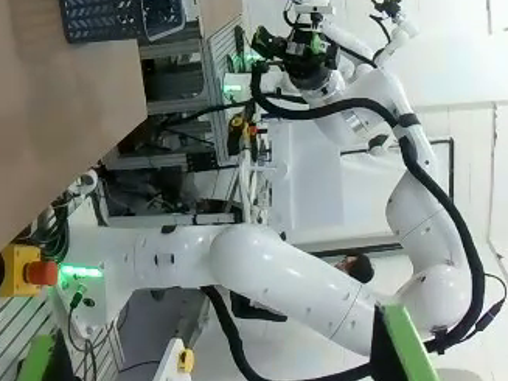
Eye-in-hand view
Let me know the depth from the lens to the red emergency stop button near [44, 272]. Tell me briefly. About 791 millimeters from the camera.
